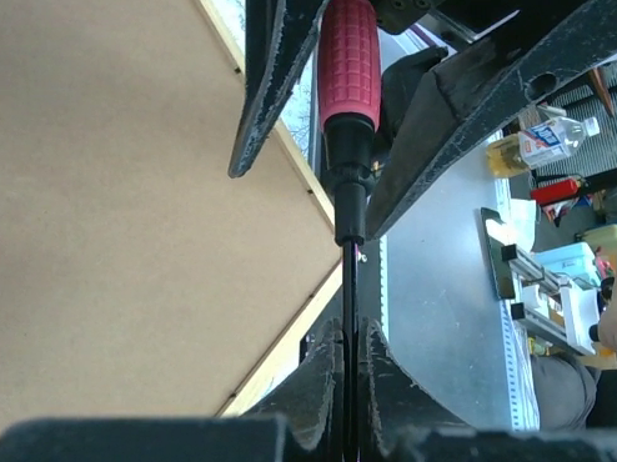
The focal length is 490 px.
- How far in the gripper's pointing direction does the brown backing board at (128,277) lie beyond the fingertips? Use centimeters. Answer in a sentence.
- Ignoring sideways offset, the brown backing board at (128,277) is ahead of the fingertips along the tool axis by 11.7 cm.
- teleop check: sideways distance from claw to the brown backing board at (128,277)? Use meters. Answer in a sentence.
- The horizontal offset in the image from the tool tip to the brown backing board at (128,277) is 0.146 m to the left.
